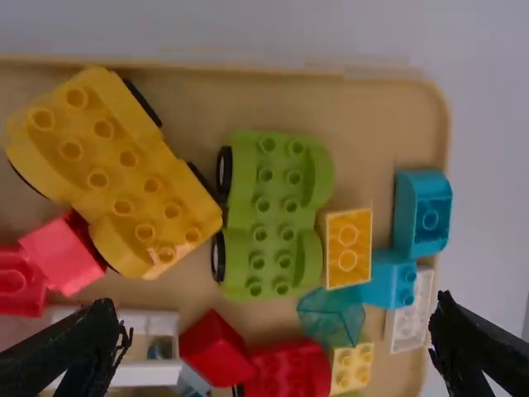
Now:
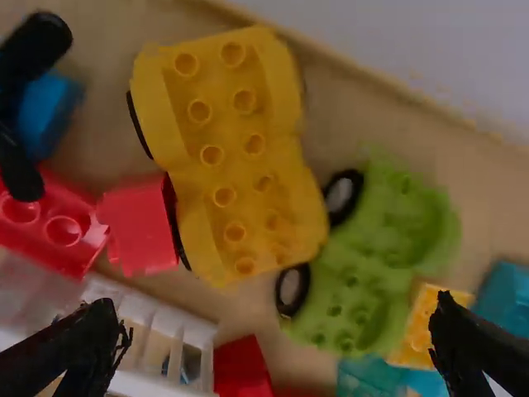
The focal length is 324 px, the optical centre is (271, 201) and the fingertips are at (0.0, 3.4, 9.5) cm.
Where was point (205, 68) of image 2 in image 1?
[59, 116]
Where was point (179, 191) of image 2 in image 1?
[87, 216]
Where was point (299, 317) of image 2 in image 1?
[228, 278]
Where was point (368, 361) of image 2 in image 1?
[317, 293]
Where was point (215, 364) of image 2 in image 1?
[187, 343]
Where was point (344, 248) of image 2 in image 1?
[243, 210]
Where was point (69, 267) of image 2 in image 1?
[28, 308]
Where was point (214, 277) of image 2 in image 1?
[143, 273]
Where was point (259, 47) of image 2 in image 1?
[94, 86]
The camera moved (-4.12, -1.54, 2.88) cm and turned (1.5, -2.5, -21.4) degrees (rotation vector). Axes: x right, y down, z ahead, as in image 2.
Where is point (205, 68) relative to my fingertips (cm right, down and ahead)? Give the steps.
Same point in image 1: (59, 116)
Lens distortion: small
With the camera's turn undone = (59, 116) rotated by (-1.5, 2.5, 21.4) degrees = (122, 60)
Shift in x = 122 − 205 = -83 px
Pixels from centre = 122 − 271 = -149 px
Depth = (focal length × move right − pixels from centre × move ahead) ÷ shift = (324 × (-4.12) − (-149) × 2.88) ÷ (-83) = (-1334.88 − (-429.12)) ÷ (-83) = -905.76 ÷ (-83) = 10.9 cm
Right of the camera = (x − centre x) × depth ÷ focal length = (205 − 271) × 10.9 ÷ 324 = -2.2 cm
Down from the camera = (y − centre y) × depth ÷ focal length = (68 − 201) × 10.9 ÷ 324 = -4.5 cm
Offset = (right, down, depth) − fingertips = (-2.2, -4.5, 10.9) − (0.0, 3.4, 9.5) = (-2.2, -7.9, 1.4) cm
Between the fingers? no
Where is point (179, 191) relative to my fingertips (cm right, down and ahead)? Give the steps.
Same point in image 1: (87, 216)
Lens distortion: small
With the camera's turn undone = (87, 216) rotated by (-1.5, 2.5, 21.4) degrees = (111, 160)
Shift in x = 111 − 179 = -68 px
Pixels from centre = 111 − 271 = -160 px
Depth = (focal length × move right − pixels from centre × move ahead) ÷ shift = (324 × (-4.12) − (-160) × 2.88) ÷ (-68) = (-1334.88 − (-460.8)) ÷ (-68) = -874.08 ÷ (-68) = 12.9 cm
Right of the camera = (x − centre x) × depth ÷ focal length = (179 − 271) × 12.9 ÷ 324 = -3.7 cm
Down from the camera = (y − centre y) × depth ÷ focal length = (191 − 201) × 12.9 ÷ 324 = -0.4 cm
Offset = (right, down, depth) − fingertips = (-3.7, -0.4, 12.9) − (0.0, 3.4, 9.5) = (-3.7, -3.8, 3.4) cm
Between the fingers? no
